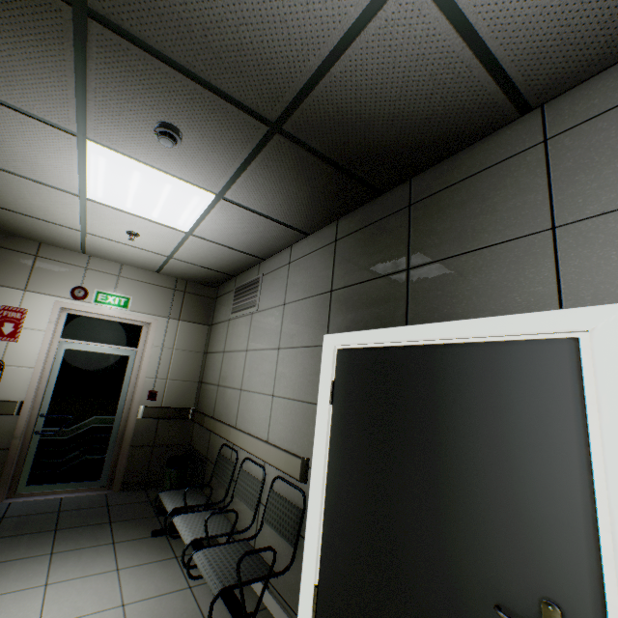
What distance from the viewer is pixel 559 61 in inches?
54.6

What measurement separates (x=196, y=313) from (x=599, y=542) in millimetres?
5324

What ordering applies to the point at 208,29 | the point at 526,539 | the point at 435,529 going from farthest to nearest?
the point at 435,529
the point at 208,29
the point at 526,539

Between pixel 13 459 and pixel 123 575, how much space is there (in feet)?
7.95

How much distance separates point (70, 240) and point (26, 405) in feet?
7.24

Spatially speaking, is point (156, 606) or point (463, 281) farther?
point (156, 606)

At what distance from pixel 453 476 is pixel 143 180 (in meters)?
3.04

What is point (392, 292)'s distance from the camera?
7.12 feet

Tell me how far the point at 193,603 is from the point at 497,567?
2408 mm

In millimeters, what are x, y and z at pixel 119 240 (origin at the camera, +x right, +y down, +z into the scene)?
(-2420, -868, 3941)

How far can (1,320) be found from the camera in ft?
13.1

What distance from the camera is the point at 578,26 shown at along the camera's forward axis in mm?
1255

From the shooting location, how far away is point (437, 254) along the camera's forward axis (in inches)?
76.1

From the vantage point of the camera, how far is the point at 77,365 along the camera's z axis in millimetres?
4500

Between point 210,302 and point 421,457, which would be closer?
point 421,457

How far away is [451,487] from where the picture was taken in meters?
1.53

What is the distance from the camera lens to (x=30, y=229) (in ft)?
12.7

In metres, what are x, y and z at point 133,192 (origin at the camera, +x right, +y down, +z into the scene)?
(-1.59, -1.06, 2.80)

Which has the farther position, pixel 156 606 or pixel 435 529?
pixel 156 606

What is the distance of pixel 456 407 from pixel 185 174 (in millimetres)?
2509

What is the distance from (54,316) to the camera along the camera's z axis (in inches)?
168

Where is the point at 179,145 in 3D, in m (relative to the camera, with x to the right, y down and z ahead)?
(-0.88, -1.10, 2.09)

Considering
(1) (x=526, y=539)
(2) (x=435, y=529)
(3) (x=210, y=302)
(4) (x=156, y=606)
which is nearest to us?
(1) (x=526, y=539)
